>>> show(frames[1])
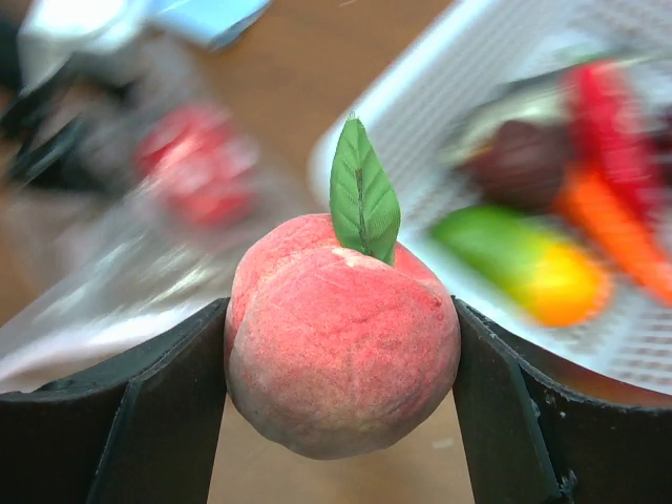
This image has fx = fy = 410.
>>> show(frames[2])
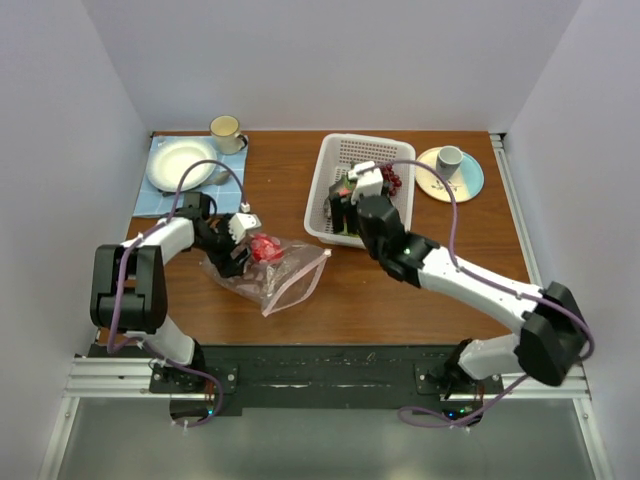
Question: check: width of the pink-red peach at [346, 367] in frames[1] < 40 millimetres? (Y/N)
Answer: N.

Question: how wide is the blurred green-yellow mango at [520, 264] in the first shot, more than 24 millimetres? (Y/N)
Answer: Y.

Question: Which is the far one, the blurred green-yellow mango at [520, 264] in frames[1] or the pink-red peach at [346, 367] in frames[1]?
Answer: blurred green-yellow mango

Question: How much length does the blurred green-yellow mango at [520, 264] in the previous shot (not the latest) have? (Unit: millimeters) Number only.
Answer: 111

